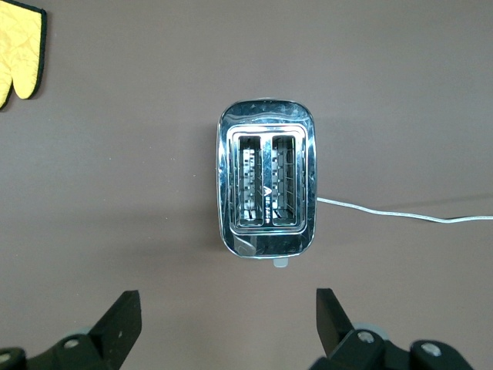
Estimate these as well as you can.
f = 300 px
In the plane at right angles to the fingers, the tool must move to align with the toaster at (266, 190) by 41 mm right and 19 mm up.
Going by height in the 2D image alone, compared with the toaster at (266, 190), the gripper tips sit lower.
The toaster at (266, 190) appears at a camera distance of 466 mm.
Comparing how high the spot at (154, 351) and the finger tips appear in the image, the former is lower.
